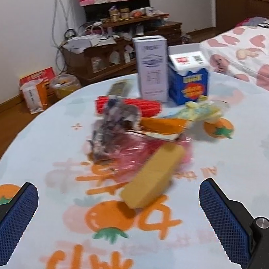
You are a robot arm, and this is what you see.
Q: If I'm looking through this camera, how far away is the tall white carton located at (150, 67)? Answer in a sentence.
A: Along the camera's viewing axis, the tall white carton located at (150, 67) is 0.363 m out.
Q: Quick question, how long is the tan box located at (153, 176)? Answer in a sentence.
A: Judging from the image, the tan box located at (153, 176) is about 0.090 m long.
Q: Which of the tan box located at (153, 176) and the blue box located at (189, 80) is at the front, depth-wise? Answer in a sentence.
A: For the tan box located at (153, 176) versus the blue box located at (189, 80), closer to the camera is the tan box.
